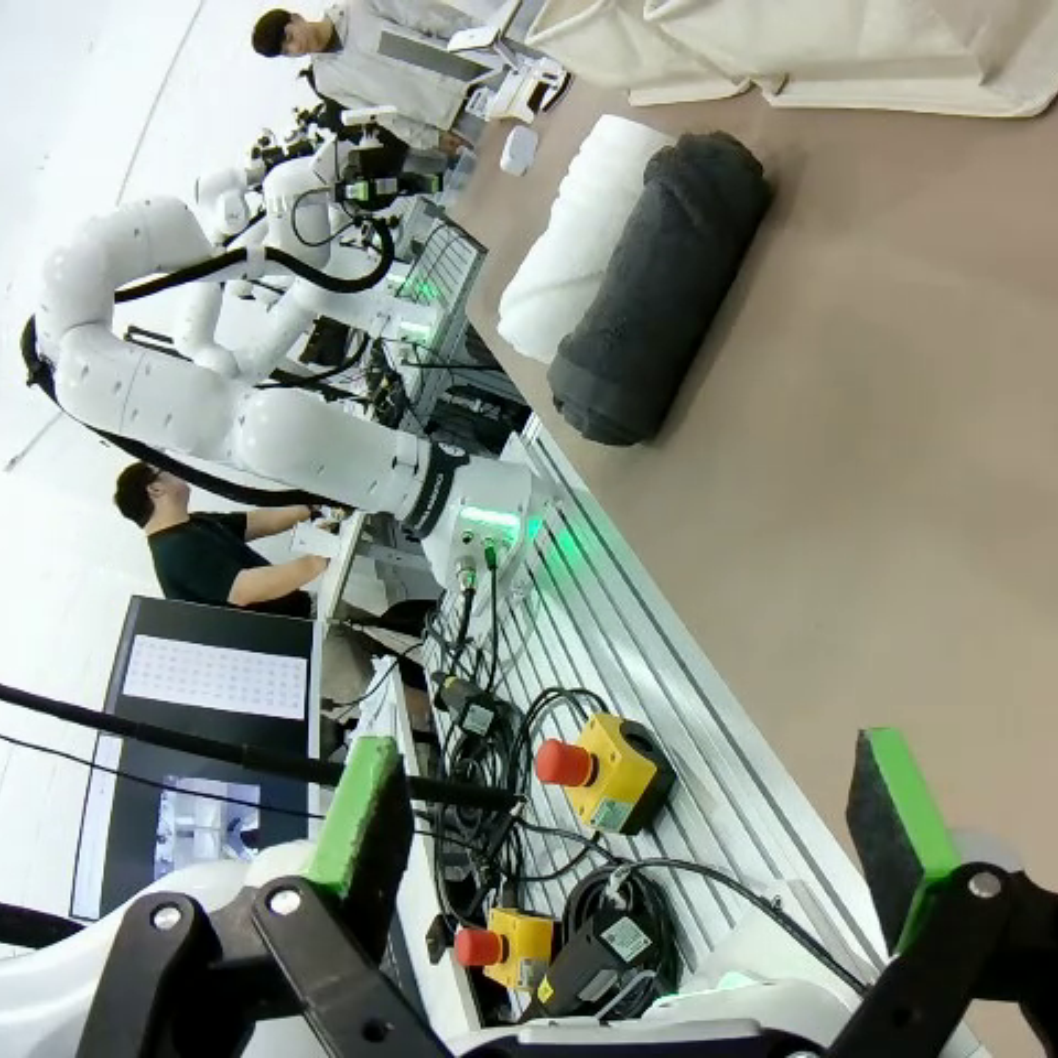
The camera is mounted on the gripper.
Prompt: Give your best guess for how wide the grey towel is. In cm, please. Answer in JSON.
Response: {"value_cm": 7.7}

